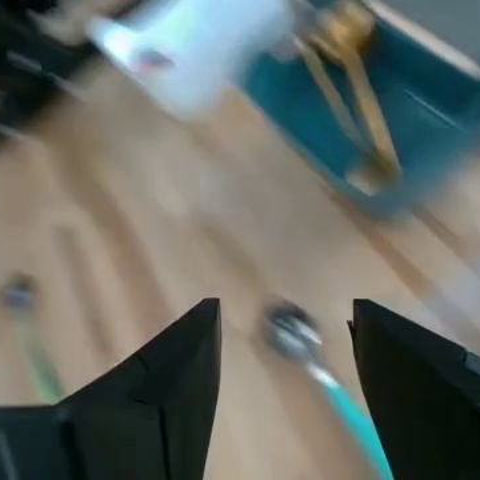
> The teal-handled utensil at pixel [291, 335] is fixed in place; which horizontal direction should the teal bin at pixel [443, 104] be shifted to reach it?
Left
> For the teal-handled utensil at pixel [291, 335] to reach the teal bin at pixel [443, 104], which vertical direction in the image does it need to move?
Up
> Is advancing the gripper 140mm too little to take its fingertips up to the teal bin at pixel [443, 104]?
Yes
